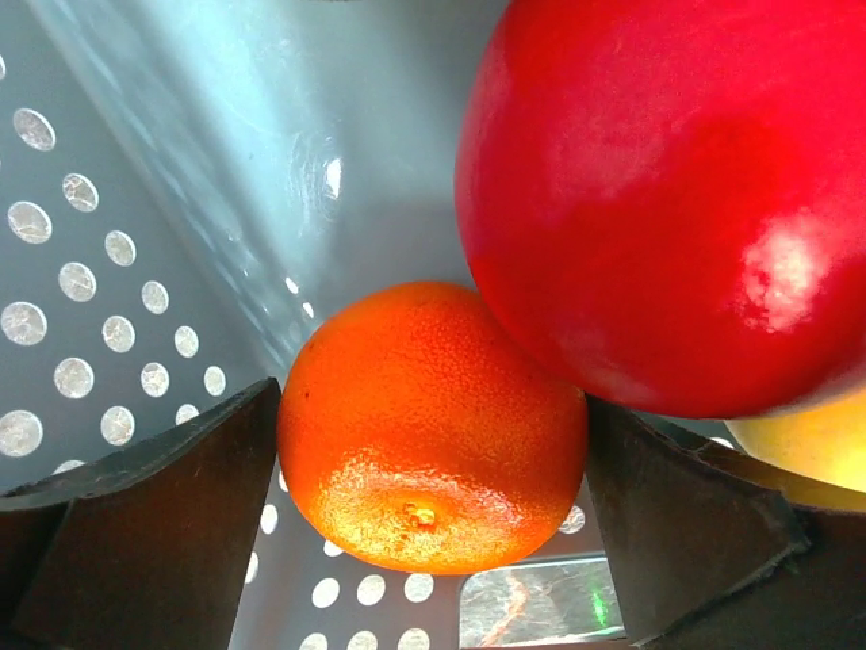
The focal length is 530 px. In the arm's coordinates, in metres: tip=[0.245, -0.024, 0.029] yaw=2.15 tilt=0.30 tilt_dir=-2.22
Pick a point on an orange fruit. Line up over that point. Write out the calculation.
Orange fruit: at (435, 447)
Spot straight below the gripper: (426, 386)
Error right in the image ~ 0.006 m
Error up in the image ~ 0.018 m, after correcting for the viewing angle (in raw pixels, the point is below the landing spot)
Image right, in the arm's axes = (cos(yaw), sin(yaw)) = (cos(2.15), sin(2.15)) = (-0.547, 0.837)
Image up, in the arm's axes = (-sin(yaw), cos(yaw)) = (-0.837, -0.547)
Move = error right * image right + error up * image up = 0.006 * (-0.547, 0.837) + 0.018 * (-0.837, -0.547) = (-0.018, -0.005) m
New position = tip + move = (0.245, -0.024) + (-0.018, -0.005) = (0.227, -0.029) m
Distance to move = sqrt((-0.018)**2 + (-0.005)**2) = 0.019 m
Already lined up (within 0.02 m)? 0.019 < 0.02, so yes
